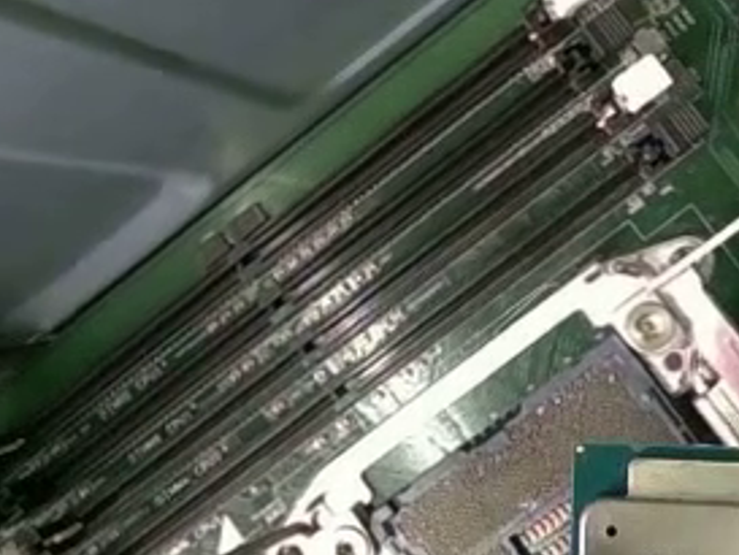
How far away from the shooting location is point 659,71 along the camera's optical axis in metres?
0.171

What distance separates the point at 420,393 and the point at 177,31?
0.290ft

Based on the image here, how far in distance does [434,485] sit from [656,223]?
0.207ft

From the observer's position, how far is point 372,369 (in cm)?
20.4

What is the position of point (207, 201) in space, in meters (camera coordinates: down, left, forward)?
(-0.015, 0.031, 0.212)

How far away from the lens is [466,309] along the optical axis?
0.198 m

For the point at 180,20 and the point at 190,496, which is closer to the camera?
the point at 180,20

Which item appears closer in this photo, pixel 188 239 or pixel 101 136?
pixel 101 136

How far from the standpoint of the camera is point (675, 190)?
0.189 m

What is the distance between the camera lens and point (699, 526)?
14.5 centimetres

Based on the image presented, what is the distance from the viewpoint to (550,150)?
0.192m

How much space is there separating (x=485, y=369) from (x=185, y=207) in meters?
0.065

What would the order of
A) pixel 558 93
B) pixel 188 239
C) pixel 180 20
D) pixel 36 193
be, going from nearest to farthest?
pixel 180 20 → pixel 36 193 → pixel 558 93 → pixel 188 239

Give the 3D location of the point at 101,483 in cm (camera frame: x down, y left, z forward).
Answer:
(4.0, 5.2, 22.0)

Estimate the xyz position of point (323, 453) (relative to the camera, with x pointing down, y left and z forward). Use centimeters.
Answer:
(3.3, 0.8, 20.7)

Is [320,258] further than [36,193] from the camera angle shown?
Yes

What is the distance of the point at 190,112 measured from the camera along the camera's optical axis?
17.0cm

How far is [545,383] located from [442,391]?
19 mm

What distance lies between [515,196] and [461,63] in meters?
0.027

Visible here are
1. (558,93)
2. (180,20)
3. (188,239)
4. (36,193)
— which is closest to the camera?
(180,20)

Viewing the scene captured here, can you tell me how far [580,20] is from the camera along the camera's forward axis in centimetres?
18.8

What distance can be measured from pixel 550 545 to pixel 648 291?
0.050m

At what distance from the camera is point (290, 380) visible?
0.208 metres
